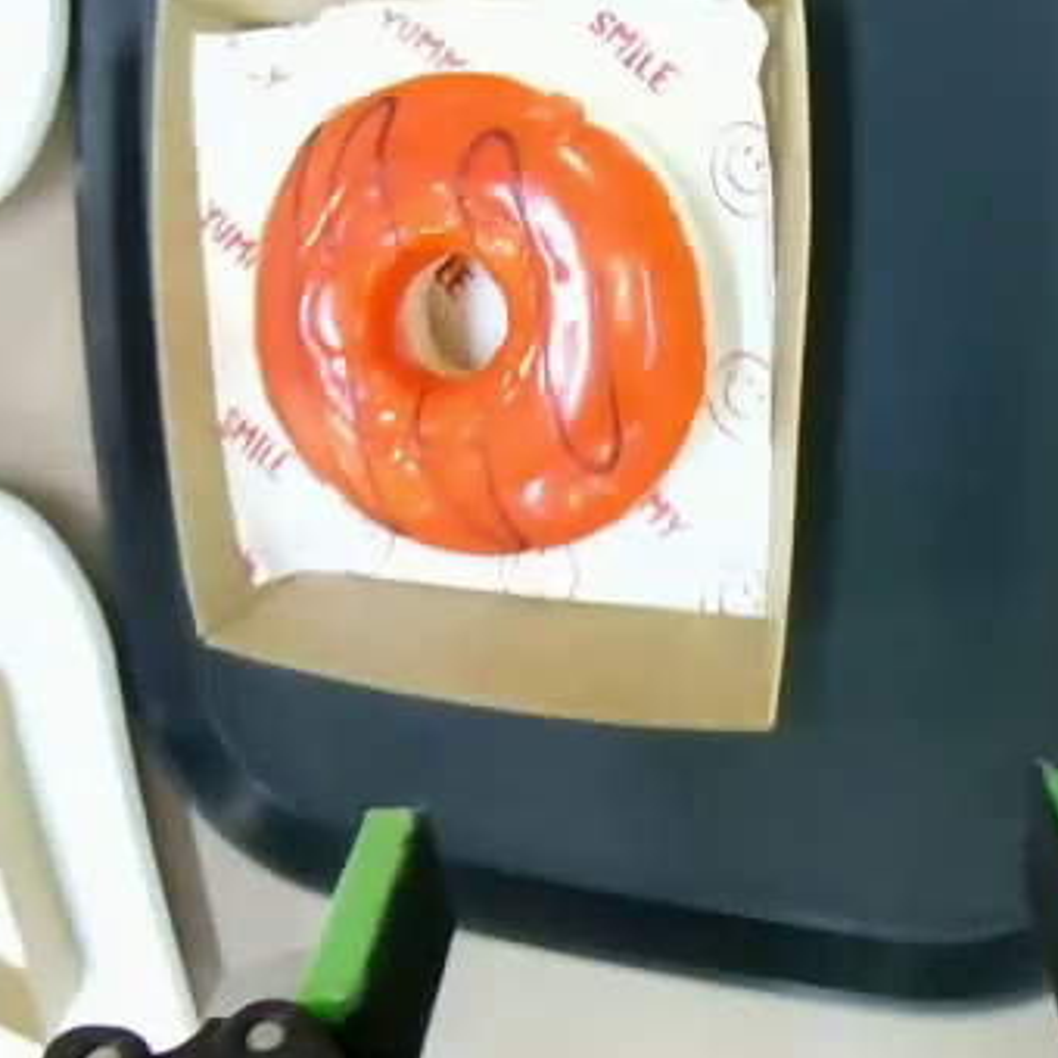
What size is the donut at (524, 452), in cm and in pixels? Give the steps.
Actual size ≈ 9.4 cm
Edge pixels: (480, 76), (480, 552)
Size in pixels = 552 − 76 = 476 px
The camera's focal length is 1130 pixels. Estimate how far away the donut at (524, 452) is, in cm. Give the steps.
Depth = focal length × actual size / size in pixels = 1130 × 9.4 / 476 = 22.3 cm
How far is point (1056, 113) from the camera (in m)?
0.200
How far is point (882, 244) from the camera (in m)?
0.216
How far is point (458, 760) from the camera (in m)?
0.278
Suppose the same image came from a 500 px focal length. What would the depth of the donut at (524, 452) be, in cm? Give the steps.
Depth = focal length × actual size / size in pixels = 500 × 9.4 / 476 = 9.9 cm
